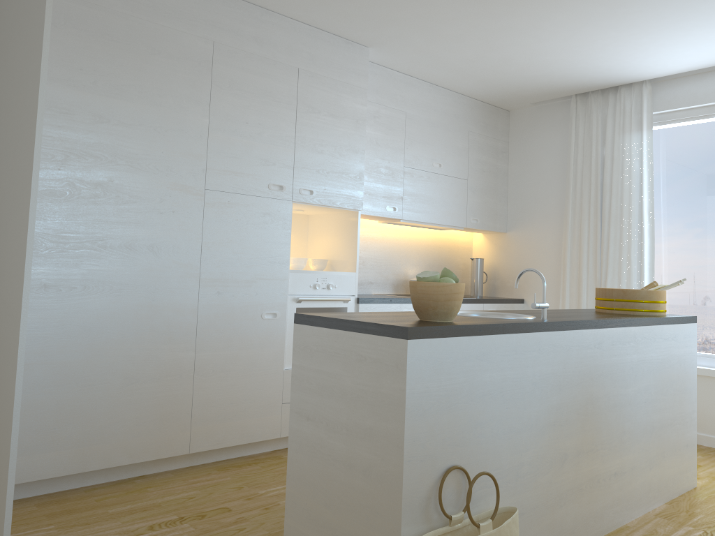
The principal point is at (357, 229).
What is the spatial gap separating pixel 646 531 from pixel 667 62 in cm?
315

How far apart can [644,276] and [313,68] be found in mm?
2920

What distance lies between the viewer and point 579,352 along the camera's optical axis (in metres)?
2.63

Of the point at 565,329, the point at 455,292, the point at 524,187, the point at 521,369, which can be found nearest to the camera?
the point at 455,292

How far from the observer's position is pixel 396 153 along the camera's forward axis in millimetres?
4791

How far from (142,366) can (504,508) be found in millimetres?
1947

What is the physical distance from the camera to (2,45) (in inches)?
97.5

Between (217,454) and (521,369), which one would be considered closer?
(521,369)

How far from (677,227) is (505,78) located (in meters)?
1.74

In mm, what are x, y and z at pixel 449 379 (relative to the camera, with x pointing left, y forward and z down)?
(-306, 2059, 501)

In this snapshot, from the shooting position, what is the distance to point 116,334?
3.11 meters

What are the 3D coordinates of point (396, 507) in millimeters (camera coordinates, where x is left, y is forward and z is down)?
(-120, 1911, 862)

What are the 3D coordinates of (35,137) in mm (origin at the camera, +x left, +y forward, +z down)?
(1042, 2003, -296)

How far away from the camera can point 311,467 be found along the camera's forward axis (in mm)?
2229

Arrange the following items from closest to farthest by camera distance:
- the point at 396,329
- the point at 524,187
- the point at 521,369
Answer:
the point at 396,329 < the point at 521,369 < the point at 524,187

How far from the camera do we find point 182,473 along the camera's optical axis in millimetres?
3330

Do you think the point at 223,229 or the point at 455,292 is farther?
the point at 223,229

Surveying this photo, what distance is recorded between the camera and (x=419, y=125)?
498 cm

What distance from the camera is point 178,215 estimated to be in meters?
3.35

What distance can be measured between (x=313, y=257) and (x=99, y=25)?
7.12ft

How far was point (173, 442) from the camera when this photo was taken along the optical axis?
330 cm

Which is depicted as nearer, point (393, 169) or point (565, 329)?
point (565, 329)

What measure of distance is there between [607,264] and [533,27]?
6.67 ft
